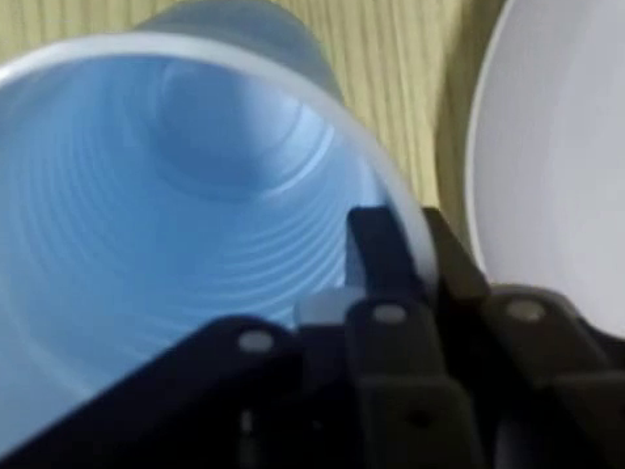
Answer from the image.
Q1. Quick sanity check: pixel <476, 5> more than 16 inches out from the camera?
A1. nope

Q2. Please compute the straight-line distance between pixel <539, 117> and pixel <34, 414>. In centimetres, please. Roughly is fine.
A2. 19 centimetres

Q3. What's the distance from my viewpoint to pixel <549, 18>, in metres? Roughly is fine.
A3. 0.29 metres

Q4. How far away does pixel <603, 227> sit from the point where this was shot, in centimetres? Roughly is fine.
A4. 33 centimetres

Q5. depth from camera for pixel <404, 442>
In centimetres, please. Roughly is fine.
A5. 9 centimetres

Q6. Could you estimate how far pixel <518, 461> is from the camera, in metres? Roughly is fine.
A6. 0.12 metres

